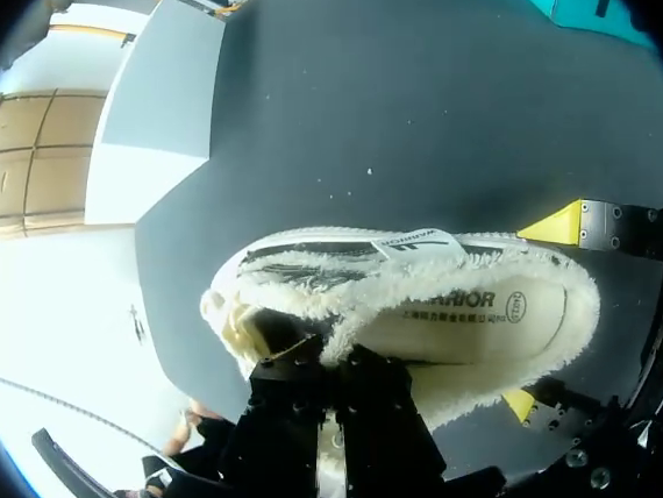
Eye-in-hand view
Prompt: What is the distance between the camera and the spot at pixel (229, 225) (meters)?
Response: 0.243 m

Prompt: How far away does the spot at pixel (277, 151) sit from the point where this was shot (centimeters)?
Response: 20.5 cm

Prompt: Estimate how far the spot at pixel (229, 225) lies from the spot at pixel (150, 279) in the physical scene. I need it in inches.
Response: 12.6 in

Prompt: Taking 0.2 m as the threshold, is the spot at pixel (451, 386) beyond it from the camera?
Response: nope

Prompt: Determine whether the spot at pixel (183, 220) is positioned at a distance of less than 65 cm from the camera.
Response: yep

